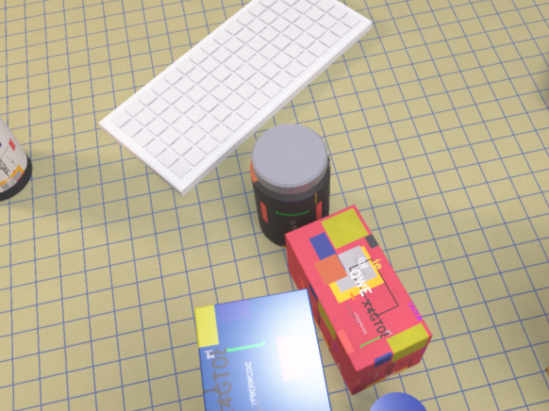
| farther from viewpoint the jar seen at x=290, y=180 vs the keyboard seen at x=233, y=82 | The keyboard |
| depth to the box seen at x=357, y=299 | 52cm |
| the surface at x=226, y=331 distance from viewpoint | 31cm |
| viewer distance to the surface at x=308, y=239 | 55cm |
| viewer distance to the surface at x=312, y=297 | 55cm |
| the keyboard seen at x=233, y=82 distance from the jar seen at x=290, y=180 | 22cm |
